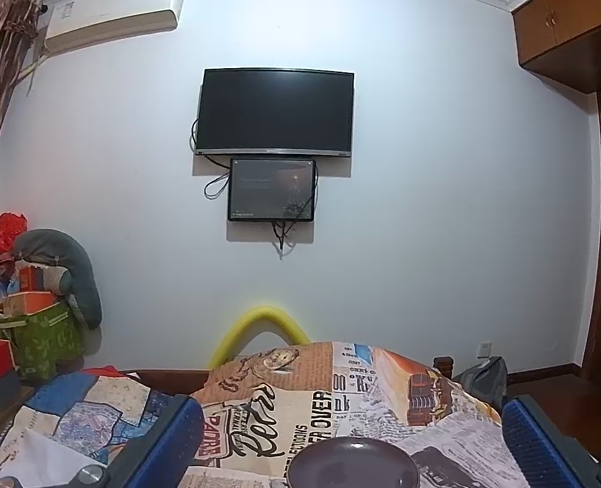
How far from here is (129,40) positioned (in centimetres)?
160.2

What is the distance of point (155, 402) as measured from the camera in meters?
1.004

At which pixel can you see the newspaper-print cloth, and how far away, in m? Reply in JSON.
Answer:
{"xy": [318, 421], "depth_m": 0.669}

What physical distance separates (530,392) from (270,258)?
5.778 feet

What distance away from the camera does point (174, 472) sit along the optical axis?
8.4cm

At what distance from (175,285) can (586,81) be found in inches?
106.86

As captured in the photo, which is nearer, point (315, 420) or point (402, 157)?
point (315, 420)

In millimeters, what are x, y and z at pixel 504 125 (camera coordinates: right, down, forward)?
(1137, -727, 1775)

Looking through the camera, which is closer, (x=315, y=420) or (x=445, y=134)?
(x=315, y=420)

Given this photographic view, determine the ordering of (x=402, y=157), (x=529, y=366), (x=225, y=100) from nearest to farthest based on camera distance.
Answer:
(x=225, y=100)
(x=402, y=157)
(x=529, y=366)

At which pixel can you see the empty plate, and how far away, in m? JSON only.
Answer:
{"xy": [353, 474], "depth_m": 0.458}

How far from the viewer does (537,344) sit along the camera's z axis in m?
1.890

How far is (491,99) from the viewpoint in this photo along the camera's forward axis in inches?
69.20

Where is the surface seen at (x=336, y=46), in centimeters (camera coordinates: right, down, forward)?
(14.7, -103.5, 168.3)

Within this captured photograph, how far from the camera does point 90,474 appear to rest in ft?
0.209

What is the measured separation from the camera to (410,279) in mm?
1782

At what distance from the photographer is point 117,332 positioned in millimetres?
1671

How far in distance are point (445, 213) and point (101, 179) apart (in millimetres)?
1783

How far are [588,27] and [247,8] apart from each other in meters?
1.729
